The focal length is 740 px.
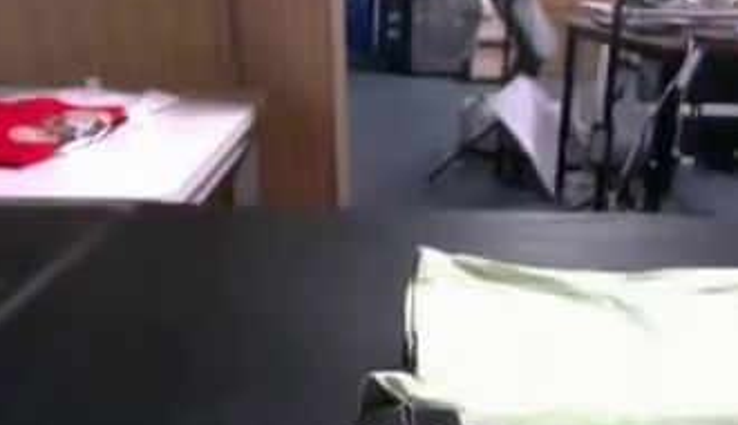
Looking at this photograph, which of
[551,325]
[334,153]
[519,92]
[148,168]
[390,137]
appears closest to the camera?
[551,325]

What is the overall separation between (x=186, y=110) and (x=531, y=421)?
2.655 feet

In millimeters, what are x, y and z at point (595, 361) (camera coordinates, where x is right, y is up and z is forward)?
(116, -76, 371)

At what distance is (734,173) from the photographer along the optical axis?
3.555m

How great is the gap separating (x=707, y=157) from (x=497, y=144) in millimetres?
1153

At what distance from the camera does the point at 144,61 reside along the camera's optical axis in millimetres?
1371

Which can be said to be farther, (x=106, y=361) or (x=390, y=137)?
(x=390, y=137)

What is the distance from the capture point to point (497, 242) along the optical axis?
1.762ft

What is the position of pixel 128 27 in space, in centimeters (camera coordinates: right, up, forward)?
(-43.4, 33.1, 134.5)

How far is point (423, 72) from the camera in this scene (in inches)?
253.15

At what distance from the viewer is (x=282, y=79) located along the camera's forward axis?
1178 millimetres

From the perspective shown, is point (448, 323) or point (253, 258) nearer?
point (448, 323)

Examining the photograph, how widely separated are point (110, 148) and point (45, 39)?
2.048 ft

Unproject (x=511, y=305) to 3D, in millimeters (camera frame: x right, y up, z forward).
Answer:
(84, -55, 430)

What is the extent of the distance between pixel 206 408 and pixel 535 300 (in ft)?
0.668

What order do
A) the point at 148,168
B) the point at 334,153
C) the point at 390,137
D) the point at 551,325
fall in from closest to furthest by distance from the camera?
the point at 551,325 < the point at 148,168 < the point at 334,153 < the point at 390,137

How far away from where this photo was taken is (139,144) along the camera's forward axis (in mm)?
836

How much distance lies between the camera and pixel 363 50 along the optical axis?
23.620 ft

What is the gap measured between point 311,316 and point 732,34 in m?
1.880

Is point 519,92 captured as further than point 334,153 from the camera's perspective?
Yes

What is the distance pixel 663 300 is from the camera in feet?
1.419

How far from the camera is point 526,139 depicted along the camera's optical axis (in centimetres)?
321.1

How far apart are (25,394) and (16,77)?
1.128m
